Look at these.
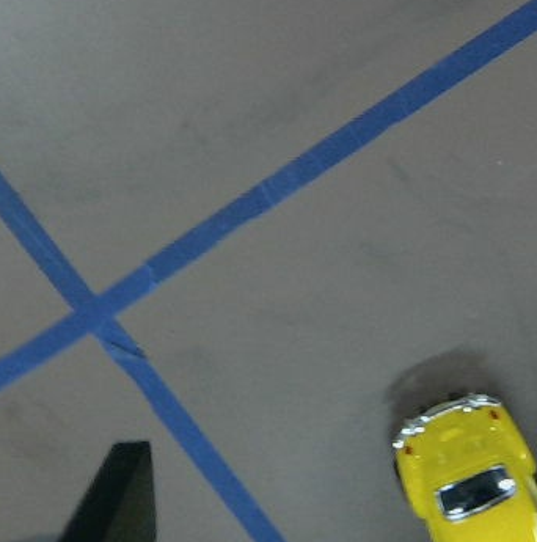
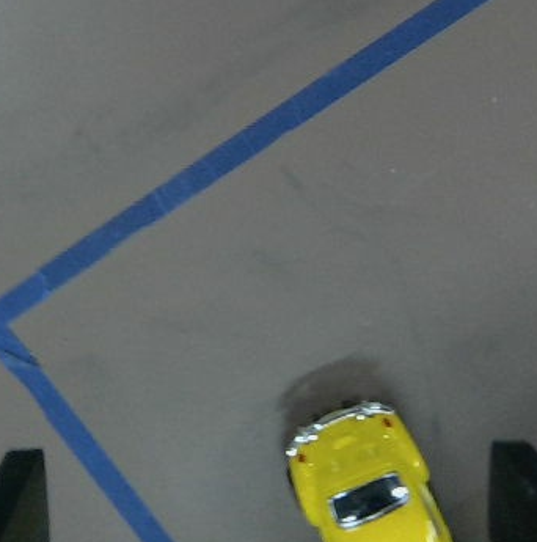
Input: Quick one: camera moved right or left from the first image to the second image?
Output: right
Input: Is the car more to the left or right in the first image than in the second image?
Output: right
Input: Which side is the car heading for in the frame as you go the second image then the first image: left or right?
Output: right
